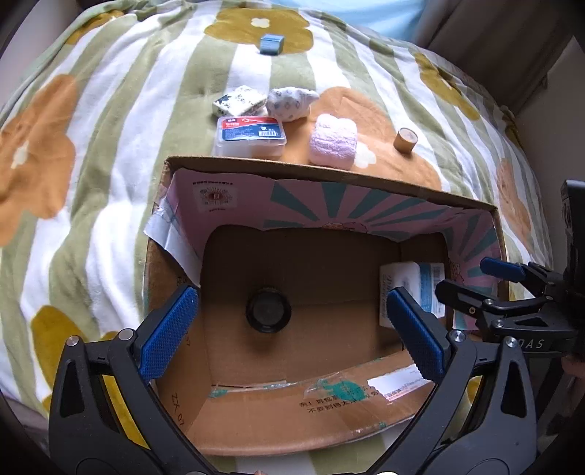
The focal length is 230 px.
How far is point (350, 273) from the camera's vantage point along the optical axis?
0.733 feet

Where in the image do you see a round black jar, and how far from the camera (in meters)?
[269,313], 0.187 meters

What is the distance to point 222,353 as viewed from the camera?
176mm

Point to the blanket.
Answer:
(91, 154)

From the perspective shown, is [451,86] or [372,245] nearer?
[372,245]

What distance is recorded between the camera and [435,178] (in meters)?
0.311

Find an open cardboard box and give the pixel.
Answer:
(329,175)

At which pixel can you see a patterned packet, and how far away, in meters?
(240, 101), 0.272 meters

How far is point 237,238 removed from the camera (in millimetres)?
214

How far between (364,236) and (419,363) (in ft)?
0.596

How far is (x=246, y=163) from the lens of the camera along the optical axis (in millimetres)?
122

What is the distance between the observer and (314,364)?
0.613ft

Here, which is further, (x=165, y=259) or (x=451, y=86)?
(x=451, y=86)

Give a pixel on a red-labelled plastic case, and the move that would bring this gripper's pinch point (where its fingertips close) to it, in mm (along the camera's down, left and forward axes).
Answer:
(251, 135), offset (-137, 48, 110)

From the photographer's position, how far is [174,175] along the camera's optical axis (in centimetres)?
11.6

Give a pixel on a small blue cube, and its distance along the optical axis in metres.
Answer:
(271, 44), 0.324 metres

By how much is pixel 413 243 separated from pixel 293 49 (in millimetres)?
427

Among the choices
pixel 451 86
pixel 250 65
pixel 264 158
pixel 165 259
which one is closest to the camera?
pixel 165 259

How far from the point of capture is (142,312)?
0.563 feet

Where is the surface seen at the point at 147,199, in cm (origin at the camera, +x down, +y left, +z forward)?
(-2.9, 16.4, 21.6)

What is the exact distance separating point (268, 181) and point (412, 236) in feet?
0.662

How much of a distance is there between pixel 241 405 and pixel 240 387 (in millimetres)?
36

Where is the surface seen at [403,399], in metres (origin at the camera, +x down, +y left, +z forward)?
(0.138, -0.087, 0.122)
